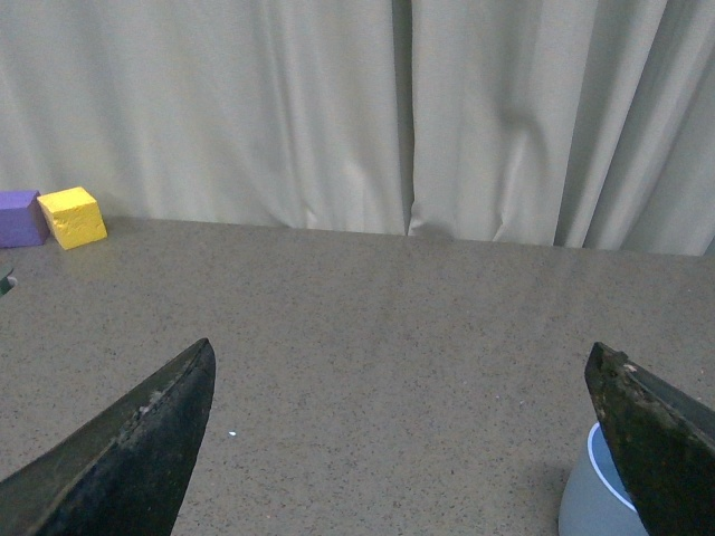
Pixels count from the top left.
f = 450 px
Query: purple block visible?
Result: yes
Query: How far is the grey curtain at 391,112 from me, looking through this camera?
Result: 593 millimeters
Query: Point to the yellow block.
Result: 73,216
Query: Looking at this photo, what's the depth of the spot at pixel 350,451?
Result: 376 millimeters
